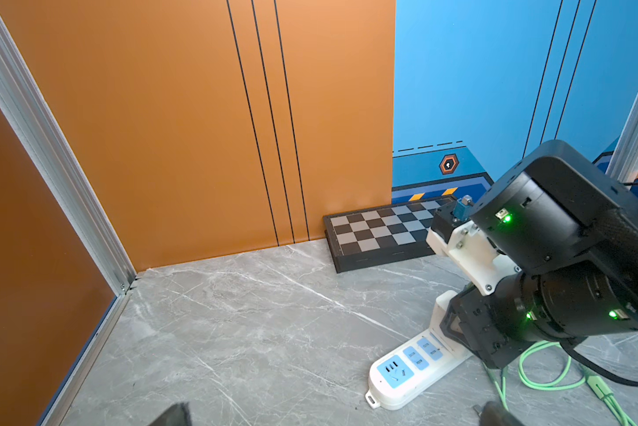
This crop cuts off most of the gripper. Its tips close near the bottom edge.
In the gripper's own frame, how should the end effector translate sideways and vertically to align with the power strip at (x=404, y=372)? right by 8.3 cm; down by 19.5 cm
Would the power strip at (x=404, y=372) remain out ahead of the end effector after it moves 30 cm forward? no
